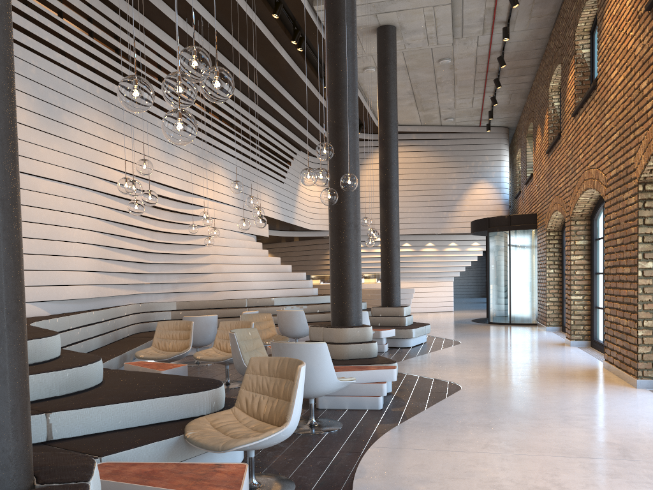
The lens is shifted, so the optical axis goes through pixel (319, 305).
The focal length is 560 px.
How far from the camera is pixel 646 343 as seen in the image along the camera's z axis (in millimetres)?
6047

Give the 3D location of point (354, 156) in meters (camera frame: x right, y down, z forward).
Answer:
(0.39, -1.71, 6.46)

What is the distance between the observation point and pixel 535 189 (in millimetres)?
14103

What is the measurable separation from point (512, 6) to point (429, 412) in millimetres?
7732

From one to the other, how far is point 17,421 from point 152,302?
9281 millimetres

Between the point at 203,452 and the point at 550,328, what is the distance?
35.3 ft

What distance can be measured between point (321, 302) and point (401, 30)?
565 cm

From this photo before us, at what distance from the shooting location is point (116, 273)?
28.0 feet

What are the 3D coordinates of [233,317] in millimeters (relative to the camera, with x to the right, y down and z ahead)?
(-1736, 231, 11231)

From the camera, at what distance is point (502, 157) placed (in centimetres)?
1847

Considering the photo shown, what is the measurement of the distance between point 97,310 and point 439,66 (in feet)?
31.7

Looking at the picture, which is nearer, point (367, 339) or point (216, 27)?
point (367, 339)

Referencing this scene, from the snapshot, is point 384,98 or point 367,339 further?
point 384,98

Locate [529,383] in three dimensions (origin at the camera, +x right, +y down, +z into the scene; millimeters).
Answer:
(2422, 900, 6497)

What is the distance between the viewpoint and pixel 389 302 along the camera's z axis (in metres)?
10.8

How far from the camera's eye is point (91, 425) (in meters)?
3.28

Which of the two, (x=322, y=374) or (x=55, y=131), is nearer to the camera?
(x=322, y=374)

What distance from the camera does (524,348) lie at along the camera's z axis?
9704 millimetres

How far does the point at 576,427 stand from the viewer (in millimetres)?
4588

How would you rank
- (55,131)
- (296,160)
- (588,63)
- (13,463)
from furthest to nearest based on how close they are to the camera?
(296,160)
(588,63)
(55,131)
(13,463)

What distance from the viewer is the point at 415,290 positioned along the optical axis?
65.9 feet

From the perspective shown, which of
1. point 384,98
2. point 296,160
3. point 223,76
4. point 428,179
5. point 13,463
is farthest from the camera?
point 428,179

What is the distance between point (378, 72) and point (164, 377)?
8499mm
